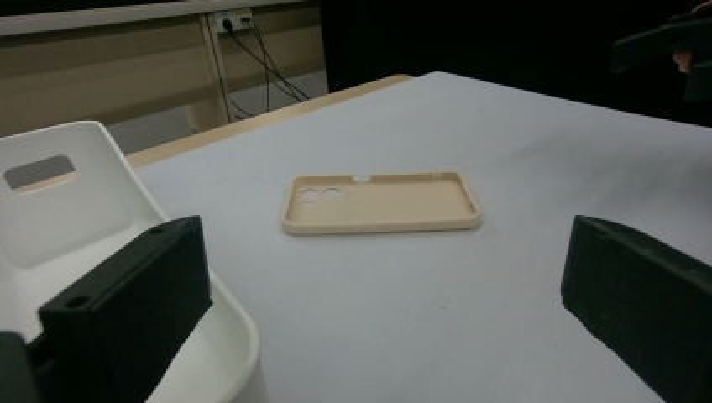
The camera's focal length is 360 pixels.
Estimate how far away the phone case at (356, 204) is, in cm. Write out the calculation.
Actual size ≈ 17.7 cm
Endpoints: (285, 206), (473, 201)
Size in pixels = √((473 - 285)² + (206 - 201)²) = 188 px
Depth = focal length · actual size / size in pixels = 360 · 17.7 / 188 = 33.9 cm
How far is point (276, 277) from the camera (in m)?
0.266
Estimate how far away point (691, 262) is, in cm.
6.4
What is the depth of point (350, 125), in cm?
51.7
